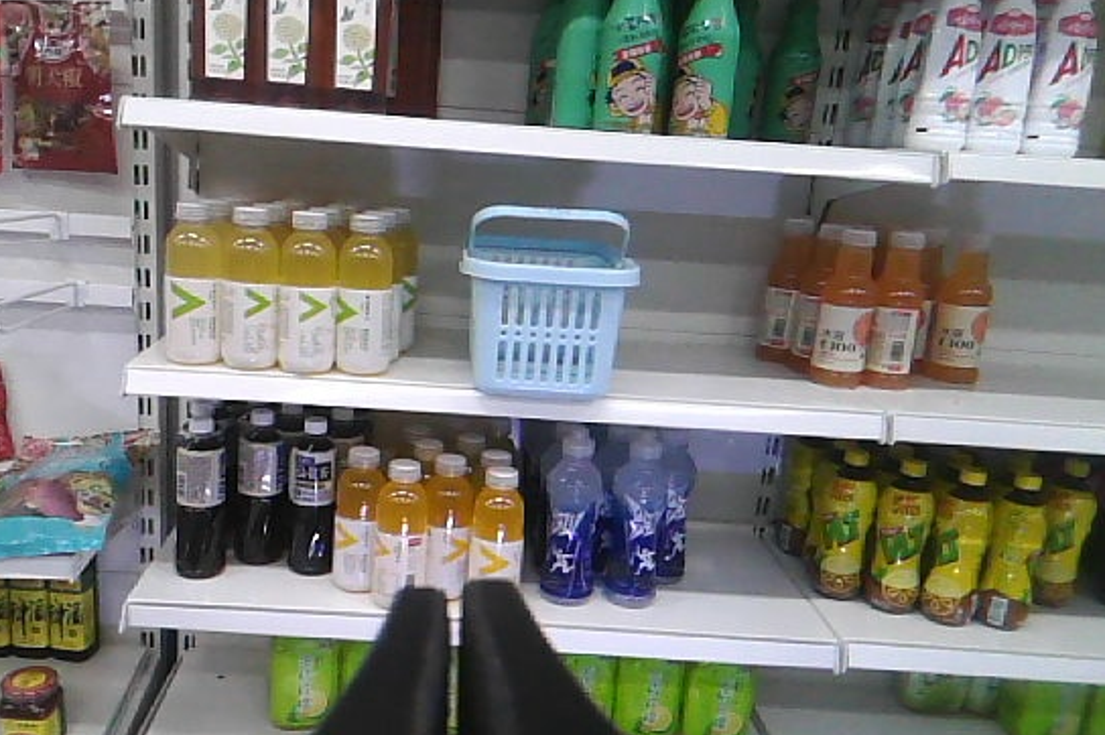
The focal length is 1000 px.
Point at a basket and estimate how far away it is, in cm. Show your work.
Location: (547, 307)
Edges: (470, 299), (624, 308)
Size in the image = √((624 − 470)² + (308 − 299)²) = 154 px
Real size ≈ 16.8 cm
Distance = focal length × real size ÷ size in the image = 1000 × 16.8 ÷ 154 = 109.1 cm
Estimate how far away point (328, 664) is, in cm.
138.4
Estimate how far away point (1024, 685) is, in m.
1.468
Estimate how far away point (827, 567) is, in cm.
135.0
